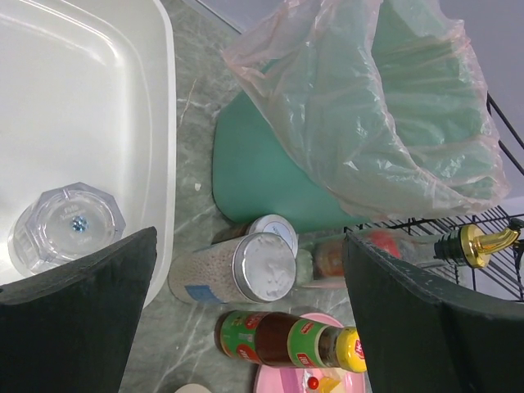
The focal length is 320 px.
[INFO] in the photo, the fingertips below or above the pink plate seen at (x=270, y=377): Above.
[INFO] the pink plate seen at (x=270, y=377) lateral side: Right.
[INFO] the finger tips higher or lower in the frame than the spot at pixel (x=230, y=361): Higher.
